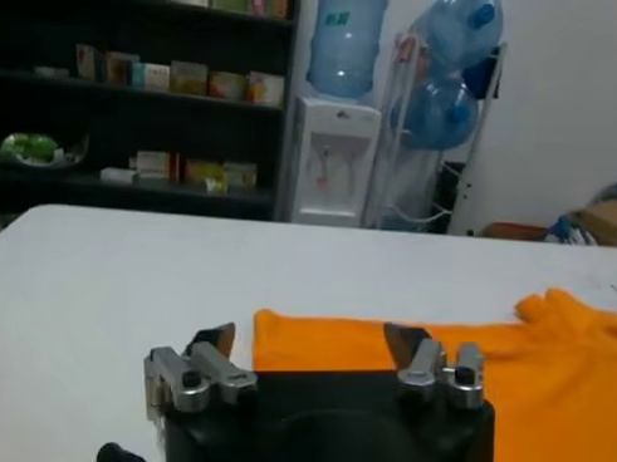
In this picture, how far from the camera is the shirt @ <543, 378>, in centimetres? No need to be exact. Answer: 40 centimetres
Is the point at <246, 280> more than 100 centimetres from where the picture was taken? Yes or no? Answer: No
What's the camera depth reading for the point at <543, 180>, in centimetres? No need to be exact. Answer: 215 centimetres
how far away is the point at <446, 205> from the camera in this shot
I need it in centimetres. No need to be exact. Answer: 192 centimetres
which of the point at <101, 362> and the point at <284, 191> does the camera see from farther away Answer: The point at <284, 191>
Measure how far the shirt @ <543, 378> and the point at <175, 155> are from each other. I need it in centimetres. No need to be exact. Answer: 165 centimetres
